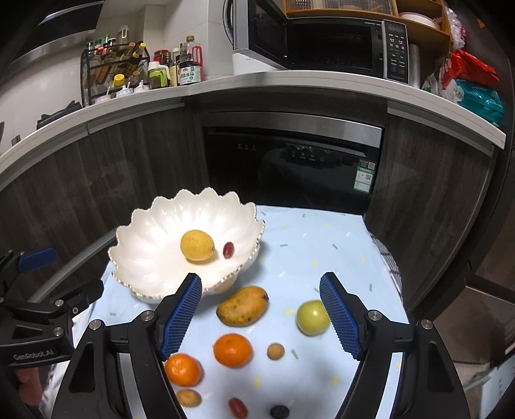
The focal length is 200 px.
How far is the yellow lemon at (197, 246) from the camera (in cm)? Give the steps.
Actual span ≈ 5.7 cm
Edge pixels: (197, 229), (197, 262)
Span in pixels = 262 − 229 = 33 px
Distance from the camera = focal length × actual span / span in pixels = 200 × 5.7 / 33 = 34.5 cm
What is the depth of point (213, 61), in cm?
61.9
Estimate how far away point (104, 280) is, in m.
0.287
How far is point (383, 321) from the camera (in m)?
0.066
